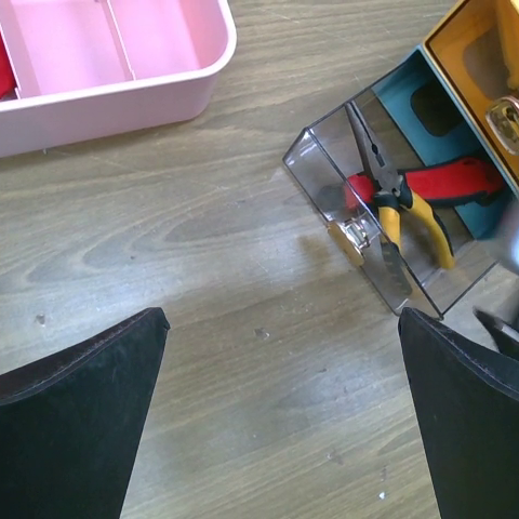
moving the pink plastic compartment tray seen at (104, 67) right: does that increase its distance from the gripper?
A: No
B: Yes
A
Would the fingertips move past the pink plastic compartment tray seen at (104, 67) with the gripper advancing 0.1 meters?
A: No
B: Yes
A
